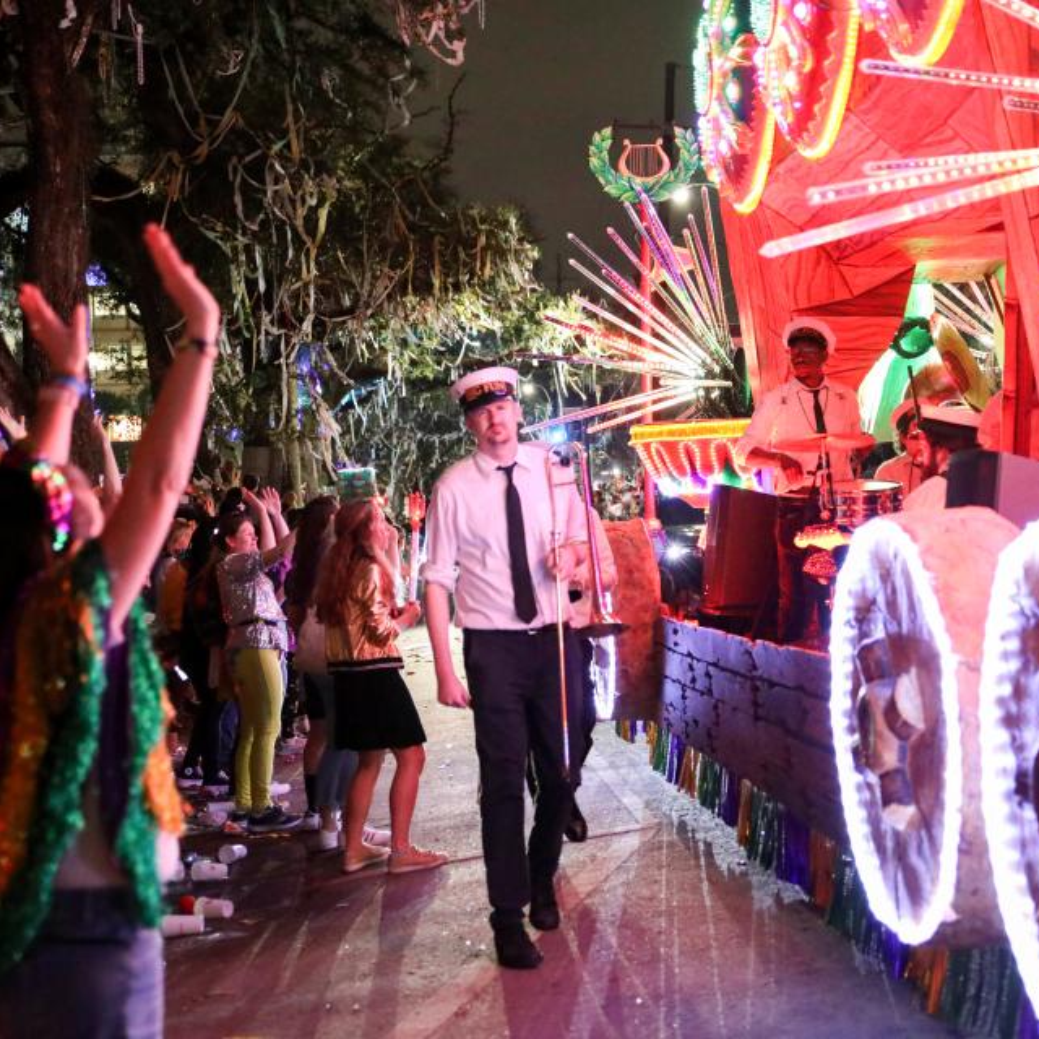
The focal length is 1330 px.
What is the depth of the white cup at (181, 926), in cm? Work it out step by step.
Edge pixels: (161, 927), (205, 921)
Real span ≈ 17.6 cm
Span in pixels = sqrt((205 - 161)^2 + (927 - 921)^2) = 44 px
Distance from the camera = focal length * real span / span in pixels = 1330 * 17.6 / 44 = 532.0 cm
